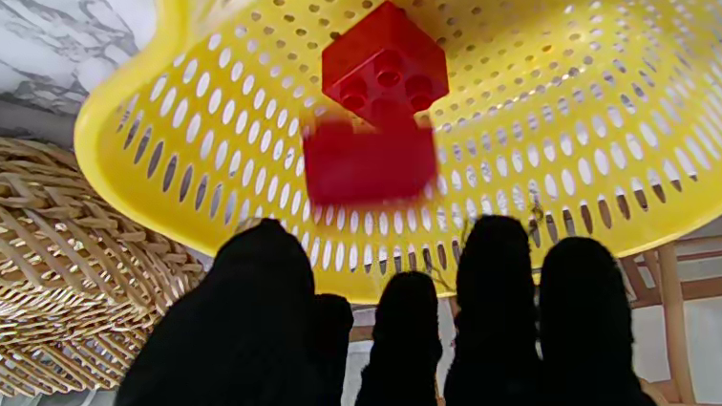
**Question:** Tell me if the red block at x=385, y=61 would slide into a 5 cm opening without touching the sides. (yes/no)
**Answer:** Yes

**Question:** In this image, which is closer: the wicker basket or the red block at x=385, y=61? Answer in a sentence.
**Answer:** That's the red block.

